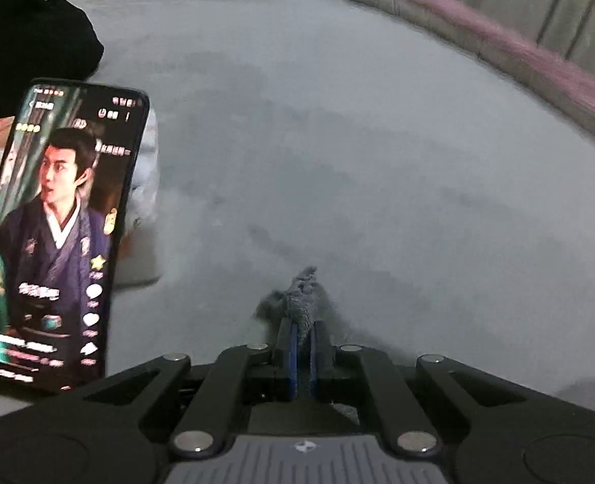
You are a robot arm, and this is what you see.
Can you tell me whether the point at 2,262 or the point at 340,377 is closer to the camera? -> The point at 340,377 is closer to the camera.
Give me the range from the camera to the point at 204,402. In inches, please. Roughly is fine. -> Around 3 inches.
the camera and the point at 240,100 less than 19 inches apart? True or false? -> true
